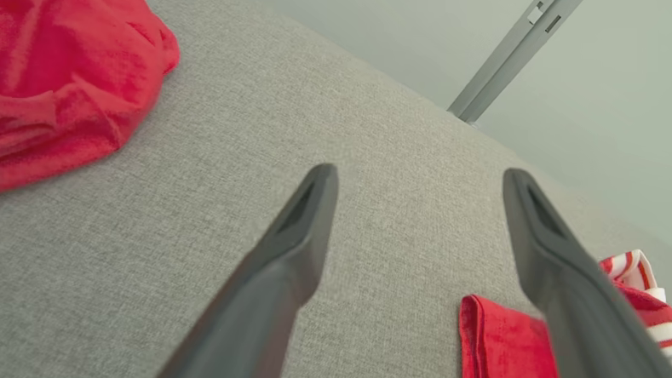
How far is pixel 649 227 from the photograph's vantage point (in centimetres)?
86.2

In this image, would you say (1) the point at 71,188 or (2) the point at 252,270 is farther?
(1) the point at 71,188

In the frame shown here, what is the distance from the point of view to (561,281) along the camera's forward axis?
0.073m

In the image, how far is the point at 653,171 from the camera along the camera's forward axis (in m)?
0.770

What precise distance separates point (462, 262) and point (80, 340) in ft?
0.683

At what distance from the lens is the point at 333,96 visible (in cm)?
34.1

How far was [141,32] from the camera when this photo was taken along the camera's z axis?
256 millimetres

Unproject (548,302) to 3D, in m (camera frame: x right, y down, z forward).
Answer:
(0.041, 0.023, 0.078)

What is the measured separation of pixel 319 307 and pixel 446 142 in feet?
0.750

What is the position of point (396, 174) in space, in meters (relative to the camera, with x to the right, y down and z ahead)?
(0.046, -0.011, 0.311)

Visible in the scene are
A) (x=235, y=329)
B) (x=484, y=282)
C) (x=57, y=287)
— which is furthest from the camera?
(x=484, y=282)

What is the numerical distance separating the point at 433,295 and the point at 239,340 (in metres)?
0.198

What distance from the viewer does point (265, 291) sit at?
0.078m

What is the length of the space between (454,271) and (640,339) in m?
0.214

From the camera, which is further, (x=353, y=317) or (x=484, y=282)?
(x=484, y=282)

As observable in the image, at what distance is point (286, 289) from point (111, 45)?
19.2cm

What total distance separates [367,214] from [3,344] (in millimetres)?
175

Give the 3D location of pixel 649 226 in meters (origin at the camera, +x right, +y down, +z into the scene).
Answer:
(0.716, 0.090, 0.859)

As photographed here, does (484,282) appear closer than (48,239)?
No

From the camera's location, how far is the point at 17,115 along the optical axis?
16.5cm

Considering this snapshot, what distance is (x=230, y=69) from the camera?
0.302 meters

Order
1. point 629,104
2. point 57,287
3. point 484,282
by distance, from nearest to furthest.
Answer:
point 57,287 → point 484,282 → point 629,104

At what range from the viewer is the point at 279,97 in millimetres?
306
